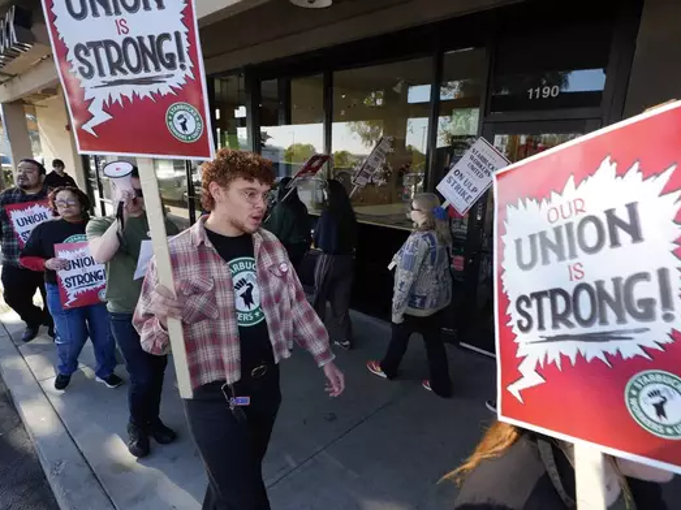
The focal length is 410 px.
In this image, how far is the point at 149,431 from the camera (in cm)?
296

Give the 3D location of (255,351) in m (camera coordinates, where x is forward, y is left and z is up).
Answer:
(1.88, 0.39, -0.44)

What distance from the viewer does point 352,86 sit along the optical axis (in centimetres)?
539

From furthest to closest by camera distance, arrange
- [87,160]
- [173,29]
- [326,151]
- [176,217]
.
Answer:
[87,160], [176,217], [326,151], [173,29]

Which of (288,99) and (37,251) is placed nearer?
(37,251)

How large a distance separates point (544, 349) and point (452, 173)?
8.33 ft

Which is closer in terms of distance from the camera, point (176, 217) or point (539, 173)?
point (539, 173)

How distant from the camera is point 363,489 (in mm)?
2558

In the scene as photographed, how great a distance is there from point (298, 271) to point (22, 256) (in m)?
2.83

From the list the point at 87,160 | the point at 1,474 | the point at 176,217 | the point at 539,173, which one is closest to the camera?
the point at 539,173

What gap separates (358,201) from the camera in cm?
557

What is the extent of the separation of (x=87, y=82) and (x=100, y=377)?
3095mm

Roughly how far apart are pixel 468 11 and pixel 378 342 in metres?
3.35

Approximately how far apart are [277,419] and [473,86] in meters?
3.61

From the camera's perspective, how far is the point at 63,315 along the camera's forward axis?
3.69 meters

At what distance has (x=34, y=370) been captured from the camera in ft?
13.3

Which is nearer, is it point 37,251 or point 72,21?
point 72,21

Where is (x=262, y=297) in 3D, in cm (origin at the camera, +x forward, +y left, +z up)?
(189, 36, -19)

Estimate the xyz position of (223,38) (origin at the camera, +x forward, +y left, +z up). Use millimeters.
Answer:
(6201, 1759, 3264)

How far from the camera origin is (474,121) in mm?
4132

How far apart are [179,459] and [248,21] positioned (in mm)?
5413

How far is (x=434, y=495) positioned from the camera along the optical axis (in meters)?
2.52

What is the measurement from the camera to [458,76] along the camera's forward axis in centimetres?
422
